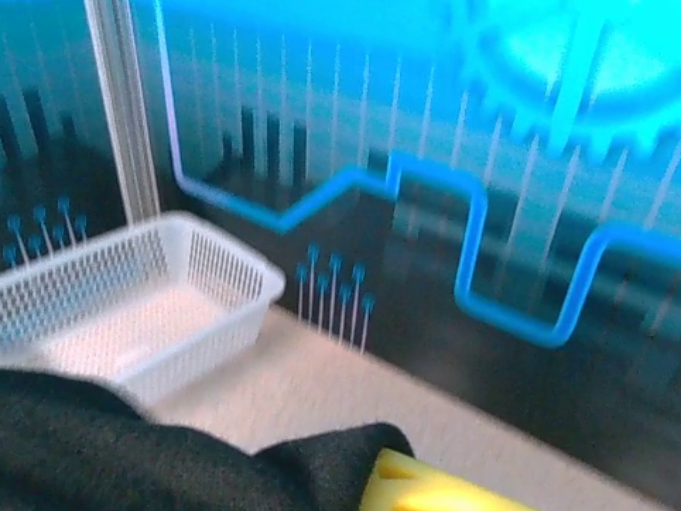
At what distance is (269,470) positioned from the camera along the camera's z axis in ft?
0.246

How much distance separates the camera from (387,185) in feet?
2.034

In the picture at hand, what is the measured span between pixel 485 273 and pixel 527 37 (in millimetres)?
237

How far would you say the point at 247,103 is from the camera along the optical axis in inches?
27.33

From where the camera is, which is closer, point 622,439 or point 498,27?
point 498,27

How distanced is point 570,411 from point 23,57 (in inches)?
30.59

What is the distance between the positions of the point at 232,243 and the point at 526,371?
42.2 cm

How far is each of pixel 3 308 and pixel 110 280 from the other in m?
0.141

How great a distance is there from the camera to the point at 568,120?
1.568 feet

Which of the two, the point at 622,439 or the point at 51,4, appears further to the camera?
the point at 51,4

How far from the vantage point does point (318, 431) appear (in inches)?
26.11

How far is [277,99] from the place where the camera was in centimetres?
66.2

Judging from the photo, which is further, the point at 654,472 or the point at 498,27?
the point at 654,472

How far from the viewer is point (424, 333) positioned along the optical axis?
67.7 cm

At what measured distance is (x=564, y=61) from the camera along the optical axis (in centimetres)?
46.0

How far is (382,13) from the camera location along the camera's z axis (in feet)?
1.767

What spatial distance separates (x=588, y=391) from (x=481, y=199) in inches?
9.14

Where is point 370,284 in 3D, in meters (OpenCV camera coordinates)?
(0.038, 0.037, 0.696)

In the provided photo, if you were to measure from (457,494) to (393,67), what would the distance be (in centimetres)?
53.3

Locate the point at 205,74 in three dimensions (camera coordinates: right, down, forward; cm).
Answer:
(-17.4, -23.3, 71.5)

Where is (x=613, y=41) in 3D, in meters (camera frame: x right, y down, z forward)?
(0.215, -0.168, 0.433)

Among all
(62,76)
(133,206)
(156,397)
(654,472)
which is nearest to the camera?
(654,472)

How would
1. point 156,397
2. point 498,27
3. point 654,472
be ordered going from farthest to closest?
point 156,397, point 654,472, point 498,27
